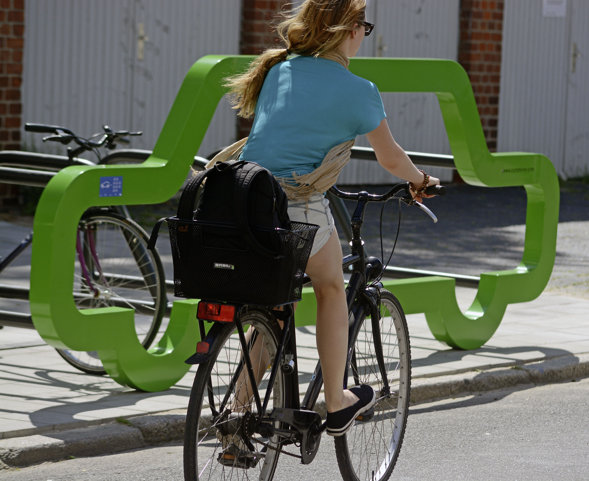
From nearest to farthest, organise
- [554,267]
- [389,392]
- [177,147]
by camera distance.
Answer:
[389,392], [177,147], [554,267]

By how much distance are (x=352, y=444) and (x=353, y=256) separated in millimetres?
764

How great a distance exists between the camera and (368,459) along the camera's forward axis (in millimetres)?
7480

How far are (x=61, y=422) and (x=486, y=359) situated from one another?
12.3 ft

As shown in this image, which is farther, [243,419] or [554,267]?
[554,267]

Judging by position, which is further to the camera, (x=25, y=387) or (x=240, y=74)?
(x=25, y=387)

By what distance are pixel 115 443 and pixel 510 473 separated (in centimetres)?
173

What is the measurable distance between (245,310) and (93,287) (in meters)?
4.21

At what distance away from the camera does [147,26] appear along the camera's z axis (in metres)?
23.1

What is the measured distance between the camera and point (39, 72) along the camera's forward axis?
21.5 meters

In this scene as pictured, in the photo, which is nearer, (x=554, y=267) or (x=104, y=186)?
(x=104, y=186)

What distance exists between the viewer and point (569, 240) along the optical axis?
21.4 m

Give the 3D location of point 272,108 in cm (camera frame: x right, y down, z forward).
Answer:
(-8, -46, 639)

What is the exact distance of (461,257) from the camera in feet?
60.8

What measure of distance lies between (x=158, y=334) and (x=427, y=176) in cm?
515

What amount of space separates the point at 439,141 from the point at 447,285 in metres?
17.7

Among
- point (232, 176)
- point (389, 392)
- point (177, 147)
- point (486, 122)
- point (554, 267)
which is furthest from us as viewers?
point (486, 122)

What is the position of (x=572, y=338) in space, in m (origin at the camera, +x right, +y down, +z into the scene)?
(1.88, 0.67, 12.41)

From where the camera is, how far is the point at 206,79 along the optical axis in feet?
30.2

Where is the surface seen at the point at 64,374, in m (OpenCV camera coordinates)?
(-1.26, 0.74, 10.01)

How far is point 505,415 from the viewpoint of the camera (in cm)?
959

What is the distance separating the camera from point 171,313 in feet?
31.4

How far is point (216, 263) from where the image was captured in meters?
5.77
